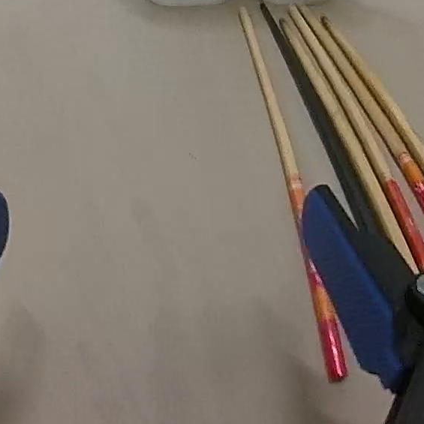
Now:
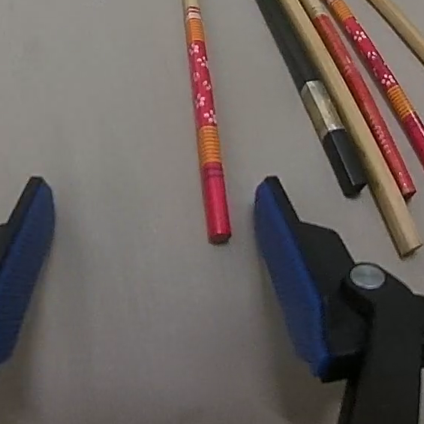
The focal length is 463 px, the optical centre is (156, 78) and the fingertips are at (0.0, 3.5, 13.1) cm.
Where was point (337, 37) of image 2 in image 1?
[402, 201]
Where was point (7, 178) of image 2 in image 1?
[123, 325]
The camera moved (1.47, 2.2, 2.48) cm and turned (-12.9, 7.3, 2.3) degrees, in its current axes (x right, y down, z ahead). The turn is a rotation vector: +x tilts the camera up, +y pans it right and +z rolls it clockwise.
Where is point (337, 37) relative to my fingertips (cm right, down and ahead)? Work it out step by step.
Match in image 1: (402, 201)
Lens distortion: too large to triangulate
Depth by eye ≈ 16.4 cm
Right of the camera ≈ 6.8 cm
Down from the camera ≈ -1.5 cm
From the fingertips = (right, down, depth) − fingertips = (6.8, -1.5, 16.4) − (0.0, 3.5, 13.1) = (6.8, -5.0, 3.3) cm
Between the fingers? no
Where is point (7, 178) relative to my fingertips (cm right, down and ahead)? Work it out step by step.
Match in image 1: (123, 325)
Lens distortion: too large to triangulate
Depth by eye ≈ 12.8 cm
Right of the camera ≈ -4.4 cm
Down from the camera ≈ 2.9 cm
From the fingertips = (right, down, depth) − fingertips = (-4.4, 2.9, 12.8) − (0.0, 3.5, 13.1) = (-4.4, -0.6, -0.3) cm
Between the fingers? maybe
